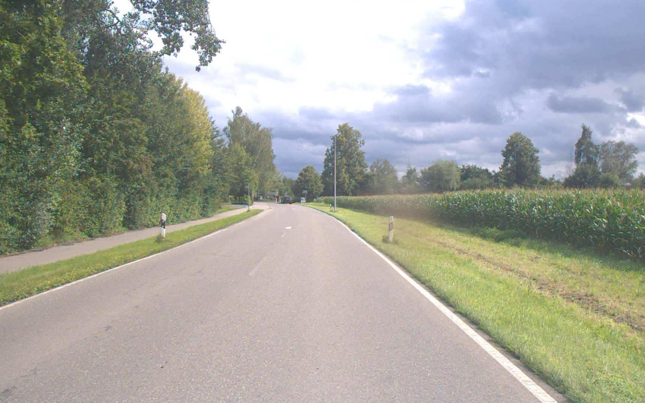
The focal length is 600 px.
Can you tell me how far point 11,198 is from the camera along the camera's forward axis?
19.1m

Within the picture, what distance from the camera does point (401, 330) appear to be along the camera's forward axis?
23.0 ft

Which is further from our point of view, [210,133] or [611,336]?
[210,133]

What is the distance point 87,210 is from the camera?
27.1 m

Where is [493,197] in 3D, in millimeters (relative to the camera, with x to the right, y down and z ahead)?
(8528, -215, 30032)

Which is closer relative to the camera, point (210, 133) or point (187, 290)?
point (187, 290)

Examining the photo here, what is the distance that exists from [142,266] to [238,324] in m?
7.28

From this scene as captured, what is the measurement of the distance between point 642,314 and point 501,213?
63.4 feet

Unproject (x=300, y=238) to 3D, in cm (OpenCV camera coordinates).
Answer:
(-84, 136, 2314)

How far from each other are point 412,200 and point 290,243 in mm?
31029

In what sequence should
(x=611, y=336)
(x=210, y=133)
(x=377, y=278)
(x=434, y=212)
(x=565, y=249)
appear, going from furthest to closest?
1. (x=210, y=133)
2. (x=434, y=212)
3. (x=565, y=249)
4. (x=377, y=278)
5. (x=611, y=336)

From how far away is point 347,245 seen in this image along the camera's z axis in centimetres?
2002

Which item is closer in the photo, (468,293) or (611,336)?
(611,336)

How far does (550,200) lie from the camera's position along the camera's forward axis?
22816mm

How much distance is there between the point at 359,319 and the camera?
25.2 ft

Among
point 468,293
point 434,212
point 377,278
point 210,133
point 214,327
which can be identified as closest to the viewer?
point 214,327

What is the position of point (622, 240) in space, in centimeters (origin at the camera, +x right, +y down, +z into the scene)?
(876, 107, 1746)

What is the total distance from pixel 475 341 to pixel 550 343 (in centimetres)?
78

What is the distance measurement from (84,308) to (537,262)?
11911mm

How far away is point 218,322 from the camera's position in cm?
744

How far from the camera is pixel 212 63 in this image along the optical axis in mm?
30433

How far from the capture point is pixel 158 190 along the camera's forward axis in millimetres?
36258

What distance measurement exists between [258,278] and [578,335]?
605cm
